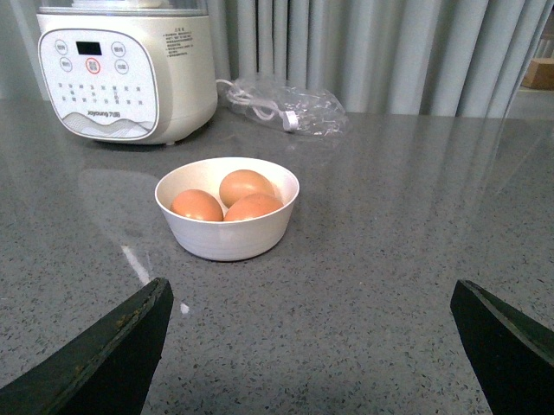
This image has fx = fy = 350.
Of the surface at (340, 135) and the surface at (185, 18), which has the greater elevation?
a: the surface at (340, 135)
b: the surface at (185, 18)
b
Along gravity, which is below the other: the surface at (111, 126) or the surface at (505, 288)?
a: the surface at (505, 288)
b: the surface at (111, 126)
a
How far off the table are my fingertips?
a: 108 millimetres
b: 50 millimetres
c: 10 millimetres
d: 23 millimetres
a
